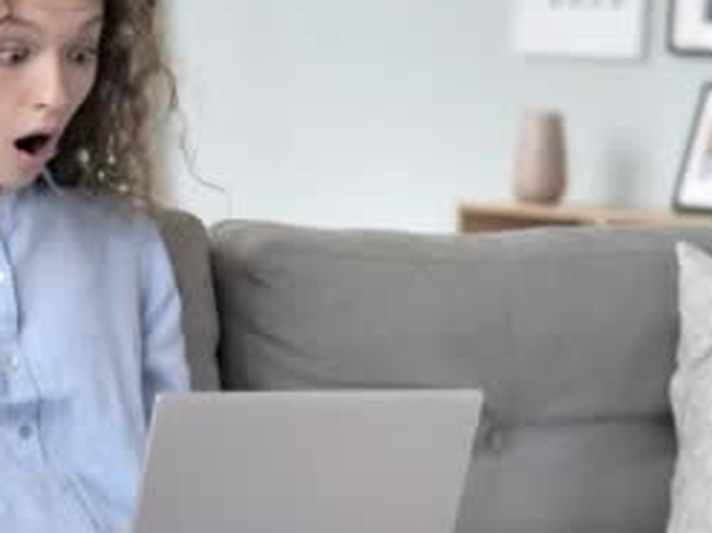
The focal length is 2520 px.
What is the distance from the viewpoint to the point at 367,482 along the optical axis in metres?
1.97

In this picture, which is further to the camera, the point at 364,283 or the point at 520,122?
the point at 520,122

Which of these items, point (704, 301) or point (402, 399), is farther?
point (704, 301)

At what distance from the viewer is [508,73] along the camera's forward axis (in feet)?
20.5

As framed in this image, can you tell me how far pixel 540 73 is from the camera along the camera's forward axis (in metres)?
6.18

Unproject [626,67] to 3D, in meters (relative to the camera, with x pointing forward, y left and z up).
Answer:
(5.96, -0.63, 0.47)

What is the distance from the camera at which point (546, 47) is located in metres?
6.13

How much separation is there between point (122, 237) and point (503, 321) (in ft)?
2.18

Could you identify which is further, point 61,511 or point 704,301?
point 704,301

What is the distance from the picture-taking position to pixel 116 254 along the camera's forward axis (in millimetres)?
2354

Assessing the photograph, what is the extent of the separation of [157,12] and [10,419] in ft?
1.44

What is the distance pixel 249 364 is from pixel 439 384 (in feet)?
0.80

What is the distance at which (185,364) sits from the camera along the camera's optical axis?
2426mm

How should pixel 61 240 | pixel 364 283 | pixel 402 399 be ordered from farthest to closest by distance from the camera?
pixel 364 283, pixel 61 240, pixel 402 399

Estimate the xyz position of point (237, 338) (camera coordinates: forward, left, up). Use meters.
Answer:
(2.74, 0.13, -0.08)

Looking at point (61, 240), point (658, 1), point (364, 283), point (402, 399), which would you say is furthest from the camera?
point (658, 1)

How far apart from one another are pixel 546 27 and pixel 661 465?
3231 mm

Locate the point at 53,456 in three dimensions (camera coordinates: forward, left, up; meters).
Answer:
(2.22, 0.27, -0.17)

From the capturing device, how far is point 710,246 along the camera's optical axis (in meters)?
3.09

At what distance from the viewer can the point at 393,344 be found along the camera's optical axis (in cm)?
281

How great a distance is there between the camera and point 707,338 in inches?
115

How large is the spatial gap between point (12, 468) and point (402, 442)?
0.39 metres

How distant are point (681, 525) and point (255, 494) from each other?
1.08 metres
